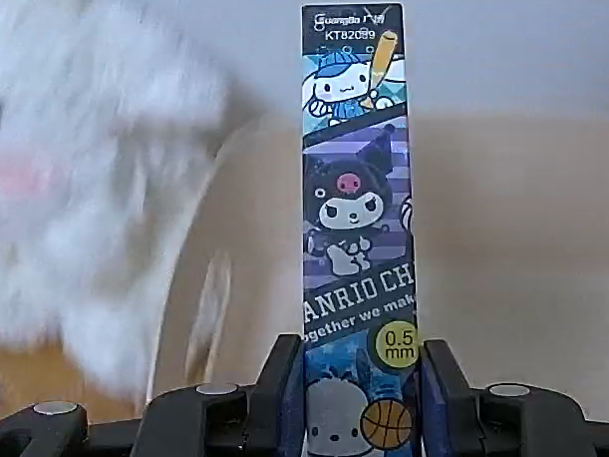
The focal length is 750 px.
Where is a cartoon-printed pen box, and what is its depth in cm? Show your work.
Position in the image: (363, 346)
Endpoints: (303, 284), (414, 282)
Span in the image = √((414 − 303)² + (284 − 282)²) = 111 px
True span ≈ 2.0 cm
Depth = focal length × true span / span in the image = 750 × 2.0 / 111 = 13.5 cm
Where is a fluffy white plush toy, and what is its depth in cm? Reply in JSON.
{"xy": [69, 180], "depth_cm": 34.6}
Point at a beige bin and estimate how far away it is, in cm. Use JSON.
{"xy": [601, 261], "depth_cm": 40.9}
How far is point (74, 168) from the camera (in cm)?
34.6
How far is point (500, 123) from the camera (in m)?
0.392
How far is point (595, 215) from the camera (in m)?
0.401
